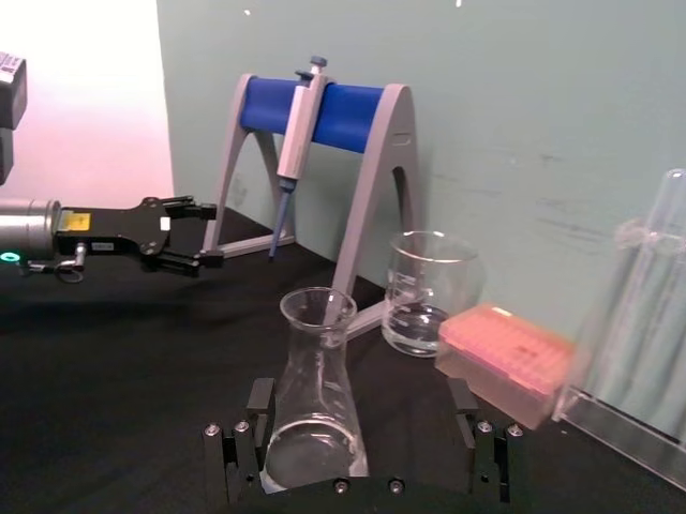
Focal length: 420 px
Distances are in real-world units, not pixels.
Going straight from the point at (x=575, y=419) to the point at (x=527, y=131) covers 276 mm.
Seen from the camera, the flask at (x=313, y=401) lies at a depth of 251 mm.
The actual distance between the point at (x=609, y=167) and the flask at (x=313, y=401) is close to 322 mm.
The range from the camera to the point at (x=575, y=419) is 383 mm.
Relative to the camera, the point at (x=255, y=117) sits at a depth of 575 mm.
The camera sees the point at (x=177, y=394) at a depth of 375 mm.
